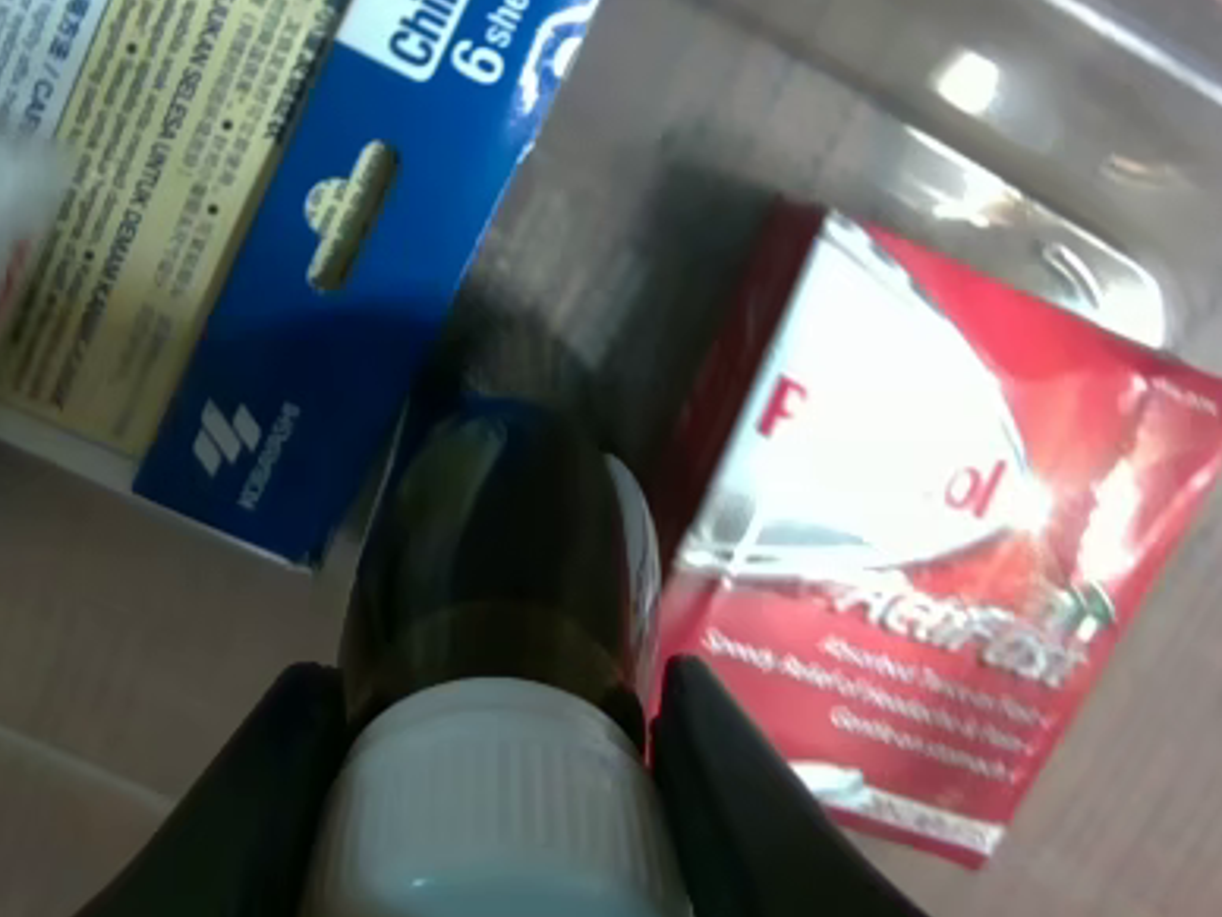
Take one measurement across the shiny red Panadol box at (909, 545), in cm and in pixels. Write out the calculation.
Actual size ≈ 7.0 cm
Edges: (678, 444), (1119, 638)
Size in pixels = √((1119 − 678)² + (638 − 444)²) = 482 px
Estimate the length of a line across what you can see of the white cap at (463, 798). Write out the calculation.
Actual size ≈ 2.3 cm
Edges: (332, 798), (656, 798)
Size in pixels = 656 − 332 = 324 px
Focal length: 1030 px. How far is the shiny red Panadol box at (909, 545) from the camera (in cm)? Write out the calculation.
Depth = focal length × actual size / size in pixels = 1030 × 7.0 / 482 = 15.0 cm
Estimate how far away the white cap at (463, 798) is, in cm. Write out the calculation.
Depth = focal length × actual size / size in pixels = 1030 × 2.3 / 324 = 7.3 cm
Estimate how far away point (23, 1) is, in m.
0.130
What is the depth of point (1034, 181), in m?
0.170
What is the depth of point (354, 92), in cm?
13.5
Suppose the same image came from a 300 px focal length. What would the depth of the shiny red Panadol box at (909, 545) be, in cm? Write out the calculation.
Depth = focal length × actual size / size in pixels = 300 × 7.0 / 482 = 4.4 cm
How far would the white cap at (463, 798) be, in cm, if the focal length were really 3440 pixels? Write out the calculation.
Depth = focal length × actual size / size in pixels = 3440 × 2.3 / 324 = 24.4 cm
